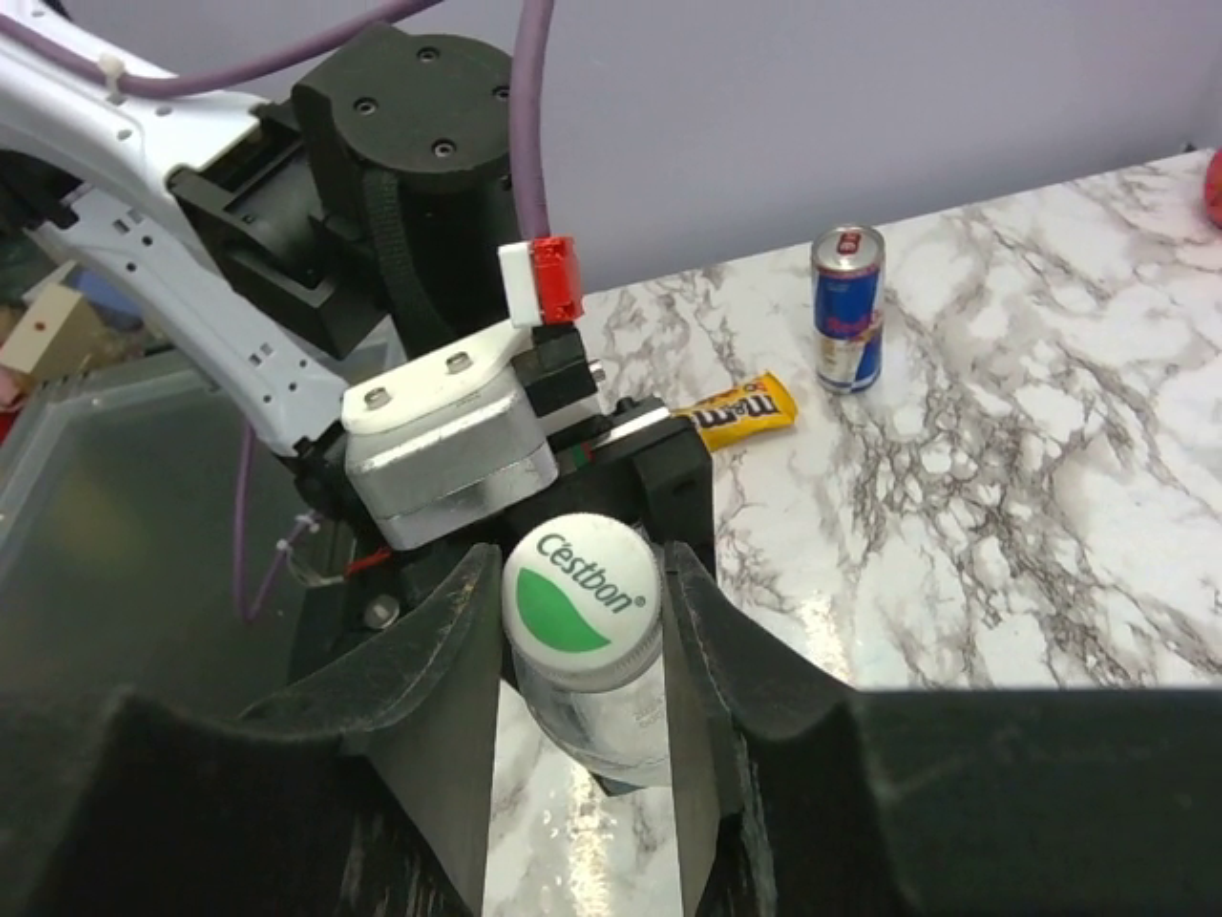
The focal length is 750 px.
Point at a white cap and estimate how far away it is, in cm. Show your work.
Location: (583, 577)
Edges: (582, 514), (582, 690)
Span in pixels = 690 - 514 = 176 px
Real span: about 3.2 cm
Depth = focal length * real span / span in pixels = 750 * 3.2 / 176 = 13.6 cm
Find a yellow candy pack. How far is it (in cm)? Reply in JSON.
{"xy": [753, 409], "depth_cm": 61.2}
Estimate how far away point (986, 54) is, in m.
0.661
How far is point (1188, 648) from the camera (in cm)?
44.6
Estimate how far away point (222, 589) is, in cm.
66.0
